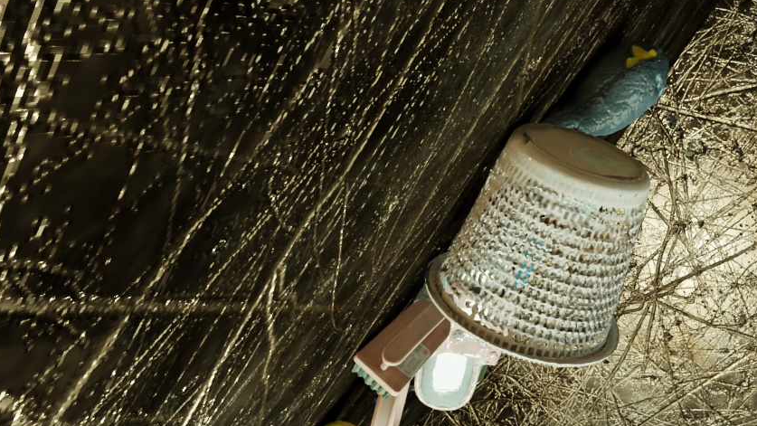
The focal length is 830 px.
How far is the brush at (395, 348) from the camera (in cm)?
94.3
